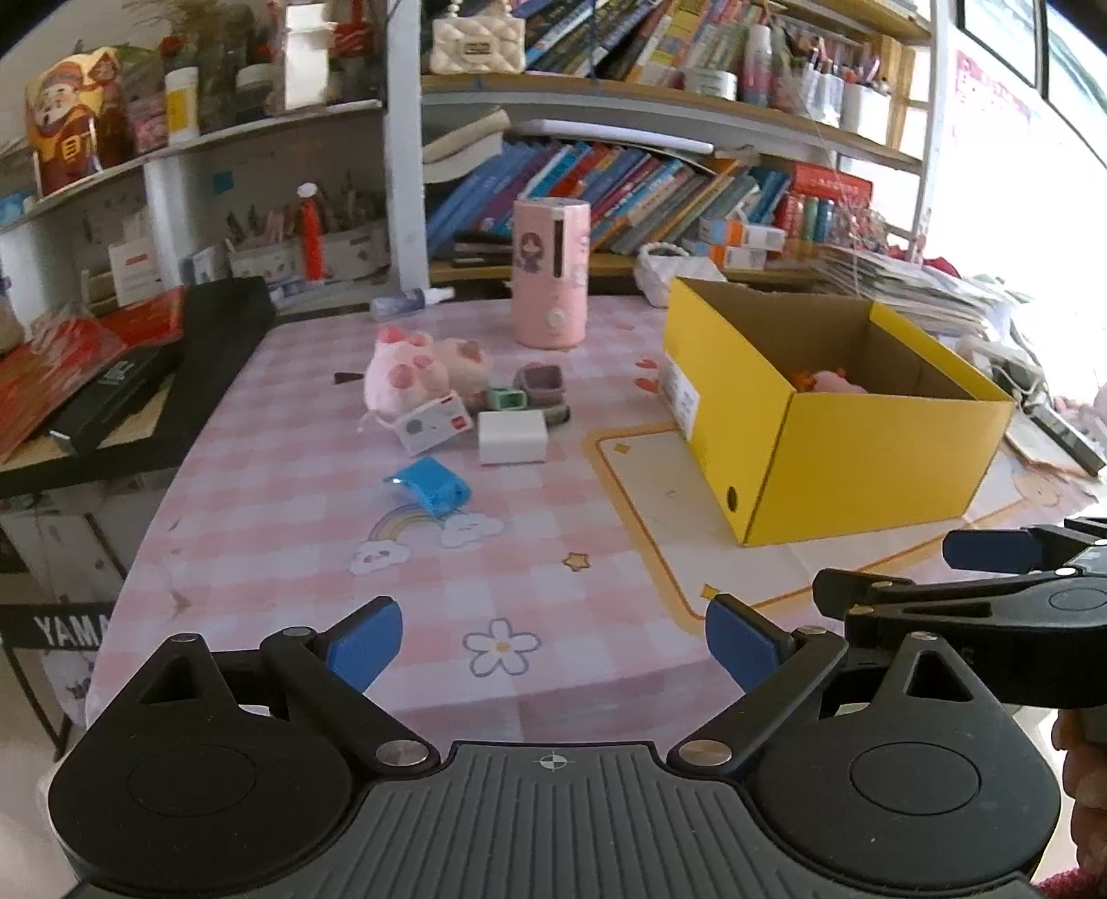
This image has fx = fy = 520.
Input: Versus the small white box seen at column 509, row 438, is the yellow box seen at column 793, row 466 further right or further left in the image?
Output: Right
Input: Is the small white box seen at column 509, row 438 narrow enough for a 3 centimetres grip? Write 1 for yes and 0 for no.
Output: 0
